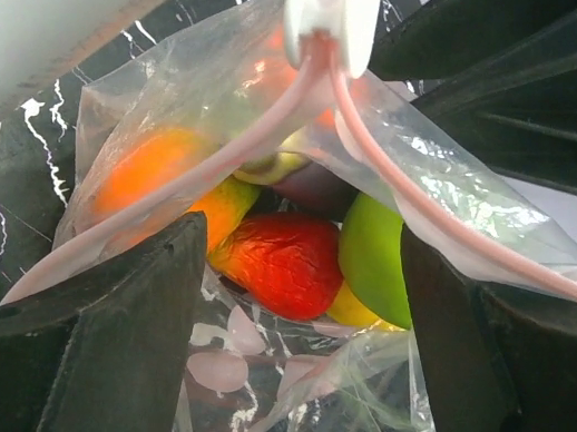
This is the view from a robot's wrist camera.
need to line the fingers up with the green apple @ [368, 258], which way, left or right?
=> I'd say right.
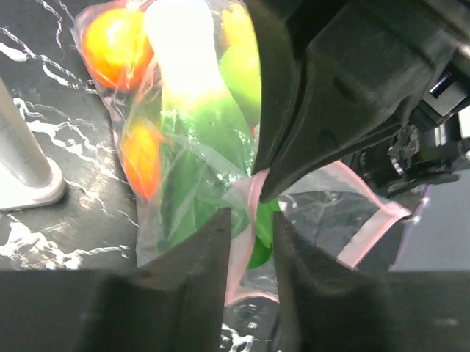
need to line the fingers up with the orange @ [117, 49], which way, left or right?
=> I'd say left.
